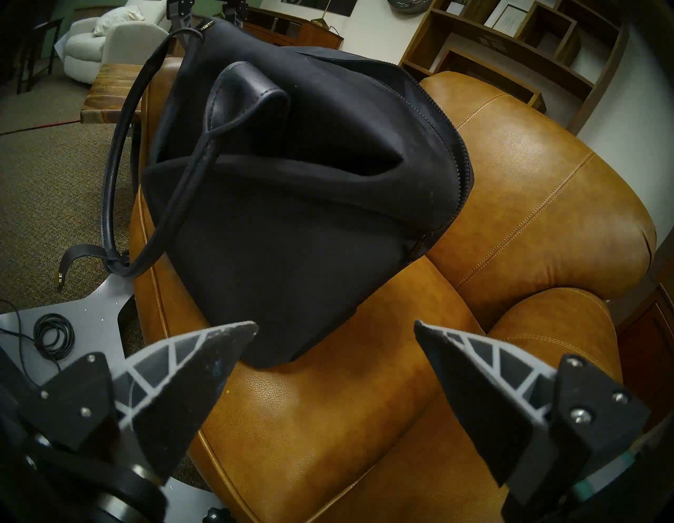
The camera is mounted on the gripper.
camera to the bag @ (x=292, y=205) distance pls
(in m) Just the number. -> 0.191
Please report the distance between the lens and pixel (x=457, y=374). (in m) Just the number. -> 0.082
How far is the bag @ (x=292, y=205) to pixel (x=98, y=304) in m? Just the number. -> 0.718
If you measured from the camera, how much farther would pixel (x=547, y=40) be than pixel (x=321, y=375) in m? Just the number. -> 0.773
